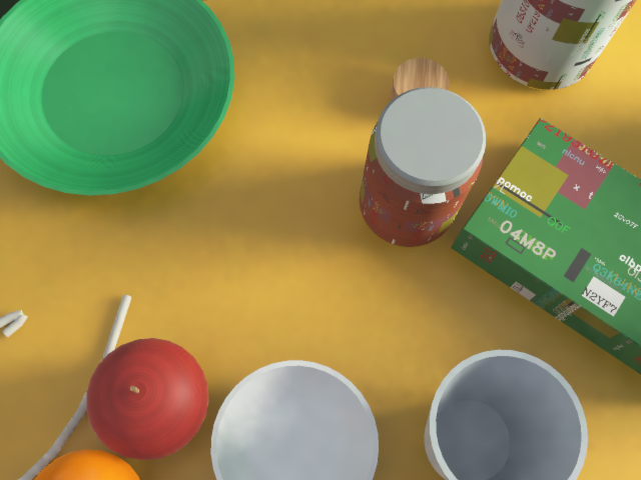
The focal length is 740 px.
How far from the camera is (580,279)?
0.427m

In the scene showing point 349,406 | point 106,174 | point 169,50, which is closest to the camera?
point 349,406

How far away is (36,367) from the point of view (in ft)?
1.442

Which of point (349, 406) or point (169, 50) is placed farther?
point (169, 50)

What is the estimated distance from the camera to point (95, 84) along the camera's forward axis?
0.497 meters

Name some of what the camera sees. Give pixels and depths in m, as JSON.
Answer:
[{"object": "bowl", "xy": [294, 427], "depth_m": 0.428}, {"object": "jar", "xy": [421, 165], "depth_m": 0.378}, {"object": "plate", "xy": [110, 90], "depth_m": 0.496}, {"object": "cup", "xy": [506, 421], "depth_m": 0.428}]

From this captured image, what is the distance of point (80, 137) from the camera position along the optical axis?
1.589ft

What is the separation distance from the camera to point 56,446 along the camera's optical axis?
0.420m

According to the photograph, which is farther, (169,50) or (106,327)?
(169,50)

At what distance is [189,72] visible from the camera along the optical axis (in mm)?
498

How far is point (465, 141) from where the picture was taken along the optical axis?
383mm

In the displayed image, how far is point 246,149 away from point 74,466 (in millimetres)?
221

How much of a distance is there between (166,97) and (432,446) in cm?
28.8

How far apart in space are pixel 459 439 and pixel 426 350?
5.5cm

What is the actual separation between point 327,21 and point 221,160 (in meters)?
0.128

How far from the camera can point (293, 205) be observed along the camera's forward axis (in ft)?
1.563

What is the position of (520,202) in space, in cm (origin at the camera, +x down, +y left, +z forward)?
(-2.2, -11.9, 44.1)

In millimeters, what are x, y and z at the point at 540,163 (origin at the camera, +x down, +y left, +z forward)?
(-46, -133, 450)
